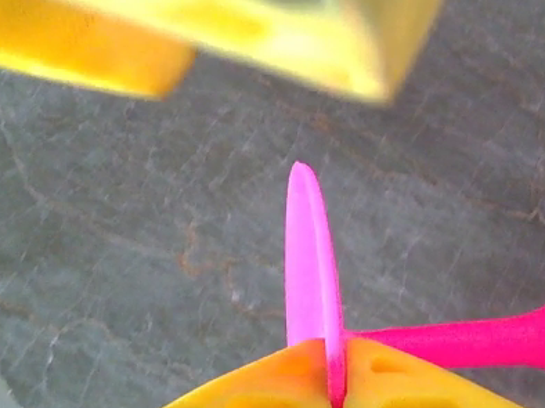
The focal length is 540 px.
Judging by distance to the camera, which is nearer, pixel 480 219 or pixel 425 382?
pixel 425 382

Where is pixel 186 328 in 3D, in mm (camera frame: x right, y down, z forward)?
(-38, 55, 252)

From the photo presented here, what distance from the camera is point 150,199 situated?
276 millimetres

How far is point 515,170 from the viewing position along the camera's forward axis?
278 millimetres

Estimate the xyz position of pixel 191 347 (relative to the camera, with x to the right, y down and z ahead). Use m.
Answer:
(-0.035, 0.063, 0.249)

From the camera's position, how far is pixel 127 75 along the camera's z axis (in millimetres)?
110

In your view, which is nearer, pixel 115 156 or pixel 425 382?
pixel 425 382

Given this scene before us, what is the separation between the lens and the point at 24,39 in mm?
99

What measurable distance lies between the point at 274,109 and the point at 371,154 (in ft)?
0.19

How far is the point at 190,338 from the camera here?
0.822ft

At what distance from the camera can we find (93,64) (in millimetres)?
105

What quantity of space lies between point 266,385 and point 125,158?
0.23 m

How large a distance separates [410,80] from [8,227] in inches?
8.64

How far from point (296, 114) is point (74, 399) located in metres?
0.17

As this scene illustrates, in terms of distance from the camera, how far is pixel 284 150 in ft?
0.94

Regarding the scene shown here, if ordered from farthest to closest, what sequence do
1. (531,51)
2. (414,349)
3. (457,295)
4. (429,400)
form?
1. (531,51)
2. (457,295)
3. (414,349)
4. (429,400)

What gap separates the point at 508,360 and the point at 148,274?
18.7cm

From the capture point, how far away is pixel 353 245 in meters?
0.27

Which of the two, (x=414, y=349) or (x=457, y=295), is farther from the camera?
(x=457, y=295)

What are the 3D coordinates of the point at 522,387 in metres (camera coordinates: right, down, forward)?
(0.113, 0.083, 0.237)

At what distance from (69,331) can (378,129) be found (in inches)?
6.99

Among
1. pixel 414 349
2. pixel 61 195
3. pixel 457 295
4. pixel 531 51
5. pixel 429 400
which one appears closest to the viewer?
pixel 429 400

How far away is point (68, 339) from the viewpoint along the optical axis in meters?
0.25
